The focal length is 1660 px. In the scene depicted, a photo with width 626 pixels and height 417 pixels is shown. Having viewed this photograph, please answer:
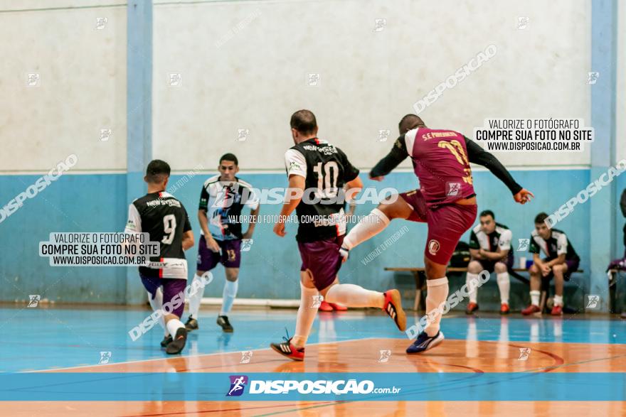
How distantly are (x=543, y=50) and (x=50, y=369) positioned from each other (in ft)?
62.1

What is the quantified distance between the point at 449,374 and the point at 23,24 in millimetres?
24797

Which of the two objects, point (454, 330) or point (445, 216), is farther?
point (454, 330)

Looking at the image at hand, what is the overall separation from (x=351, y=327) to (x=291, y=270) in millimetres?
9472

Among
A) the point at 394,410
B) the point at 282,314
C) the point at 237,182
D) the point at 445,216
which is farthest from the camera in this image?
the point at 282,314

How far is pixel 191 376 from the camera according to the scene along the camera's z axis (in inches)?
518

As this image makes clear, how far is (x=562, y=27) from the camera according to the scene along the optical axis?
103ft

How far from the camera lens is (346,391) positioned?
463 inches

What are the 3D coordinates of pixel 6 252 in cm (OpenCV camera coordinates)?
(-671, 96, 3628)

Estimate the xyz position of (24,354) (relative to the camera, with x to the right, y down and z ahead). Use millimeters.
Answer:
(-2966, 1499, 17055)

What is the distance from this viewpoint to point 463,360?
15.3 metres

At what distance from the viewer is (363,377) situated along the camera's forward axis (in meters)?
13.0

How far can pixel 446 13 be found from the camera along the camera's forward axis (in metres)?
32.3

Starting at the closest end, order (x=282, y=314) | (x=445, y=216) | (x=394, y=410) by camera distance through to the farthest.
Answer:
(x=394, y=410) → (x=445, y=216) → (x=282, y=314)

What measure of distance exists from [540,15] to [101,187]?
33.7ft

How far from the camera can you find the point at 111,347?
18141 mm

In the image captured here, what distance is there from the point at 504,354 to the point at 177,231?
389 cm

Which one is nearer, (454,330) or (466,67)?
(454,330)

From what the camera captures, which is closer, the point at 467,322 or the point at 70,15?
the point at 467,322

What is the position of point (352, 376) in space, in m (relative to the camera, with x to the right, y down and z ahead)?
(0.31, 1.33, 13.18)

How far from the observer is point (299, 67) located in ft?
110

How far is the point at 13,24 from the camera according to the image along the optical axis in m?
36.4

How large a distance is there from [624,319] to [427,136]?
12348 mm
